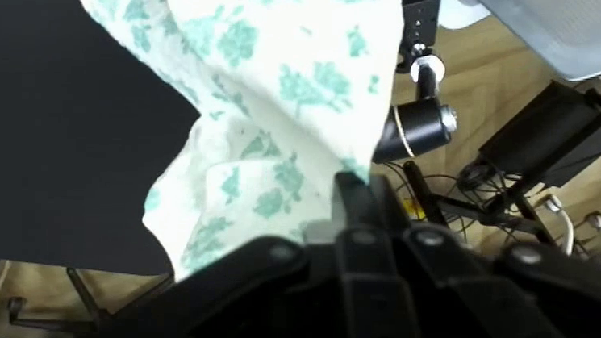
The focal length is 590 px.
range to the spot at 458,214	229.0 centimeters.
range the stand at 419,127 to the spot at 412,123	0.6 centimeters.
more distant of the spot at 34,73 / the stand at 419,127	The spot at 34,73.
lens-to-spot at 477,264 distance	12.4 centimeters.
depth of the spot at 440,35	176.4 centimeters.
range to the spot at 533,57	195.5 centimeters.
